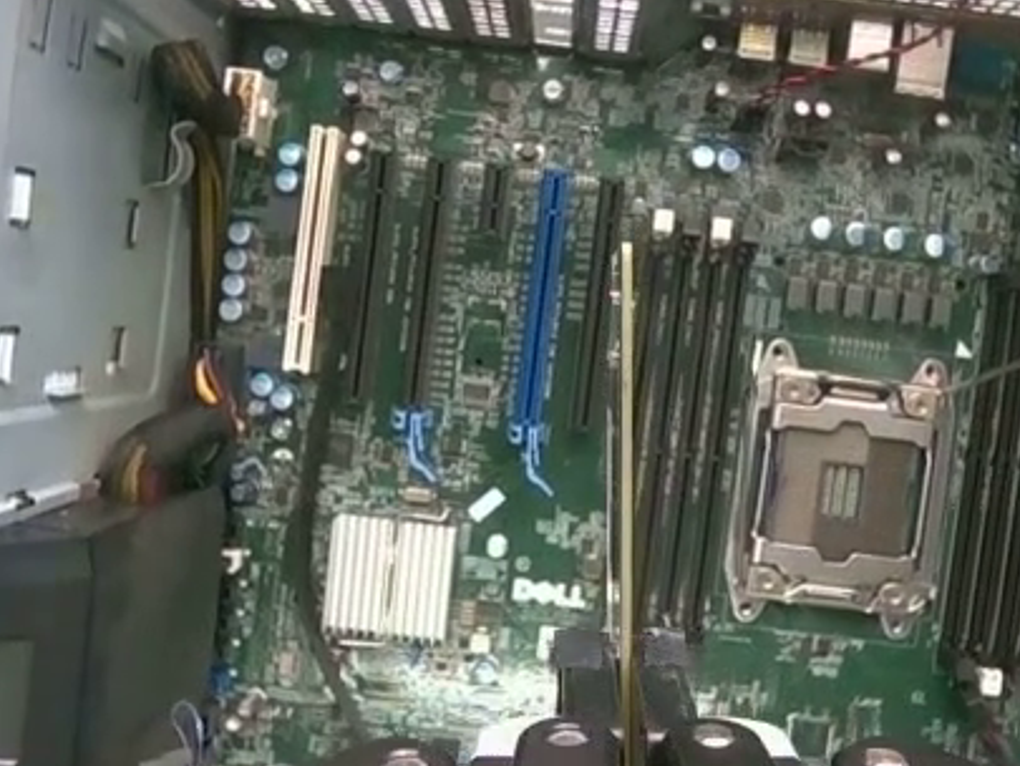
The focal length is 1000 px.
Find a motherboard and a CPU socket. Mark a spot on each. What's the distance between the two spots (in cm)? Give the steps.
Motherboard: at (872, 245), depth ≈ 36.1 cm
CPU socket: at (844, 457), depth ≈ 36.1 cm
Difference in the image plane ≈ 7.8 cm
Depth difference = 36.1 - 36.1 = 0.0 cm
Straight-line distance = √(difference in the image plane² + depth difference²) = √(7.8² + 0.0²) = 7.8 cm
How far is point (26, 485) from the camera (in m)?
0.257
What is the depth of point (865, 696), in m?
0.367
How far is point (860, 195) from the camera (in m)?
0.362
